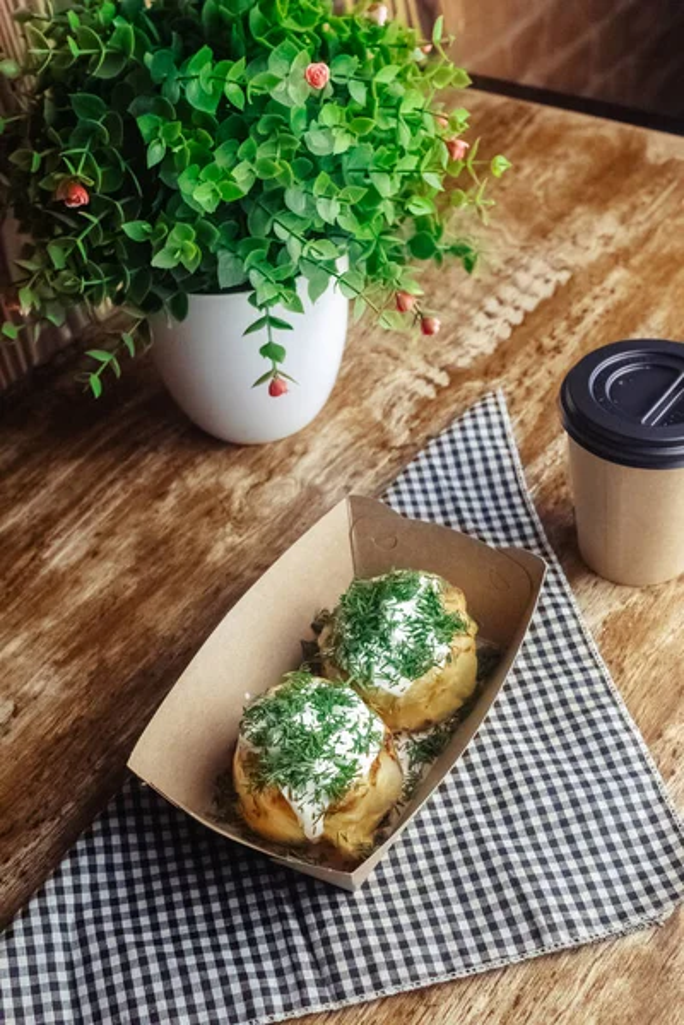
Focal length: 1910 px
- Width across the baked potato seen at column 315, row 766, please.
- 0.066 m
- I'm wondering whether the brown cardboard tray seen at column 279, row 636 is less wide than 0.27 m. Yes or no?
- Yes
